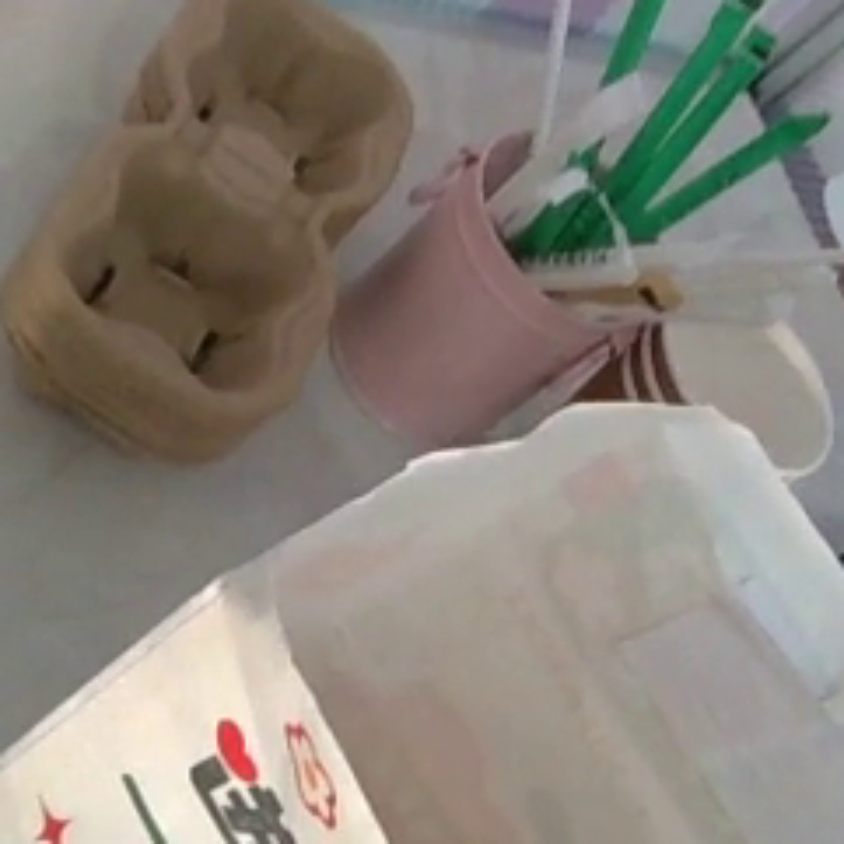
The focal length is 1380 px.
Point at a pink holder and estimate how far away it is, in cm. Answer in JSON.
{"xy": [450, 337], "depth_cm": 55.4}
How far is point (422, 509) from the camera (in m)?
0.243
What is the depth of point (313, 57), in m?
0.583
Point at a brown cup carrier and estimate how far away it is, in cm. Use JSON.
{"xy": [169, 295], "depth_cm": 52.2}
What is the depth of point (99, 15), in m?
0.643
